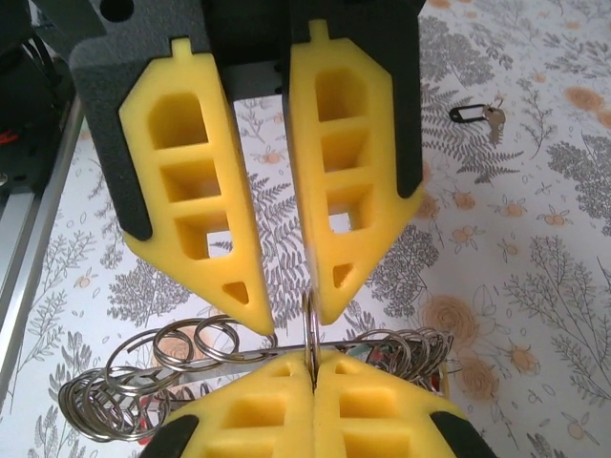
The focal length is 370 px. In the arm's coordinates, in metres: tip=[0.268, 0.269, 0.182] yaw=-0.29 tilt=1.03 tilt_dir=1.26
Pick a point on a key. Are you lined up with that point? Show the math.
Key: at (495, 114)
Where the gripper would land if lowered straight down: (301, 434)
Gap right in the image ≈ 0.209 m
Gap up in the image ≈ 0.298 m
Image right, in the arm's axes = (cos(yaw), sin(yaw)) = (cos(-0.29), sin(-0.29)) = (0.958, -0.286)
Image up, in the arm's axes = (-sin(yaw), cos(yaw)) = (0.286, 0.958)
Move = gap right × image right + gap up × image up = 0.209 × (0.958, -0.286) + 0.298 × (0.286, 0.958) = (0.285, 0.226) m
Target = tip + move = (0.268, 0.269) + (0.285, 0.226) = (0.553, 0.495) m
Distance to move = √(0.285² + 0.226²) = 0.364 m
Lined up (within 0.02 m)? 0.364 ≥ 0.02, so no
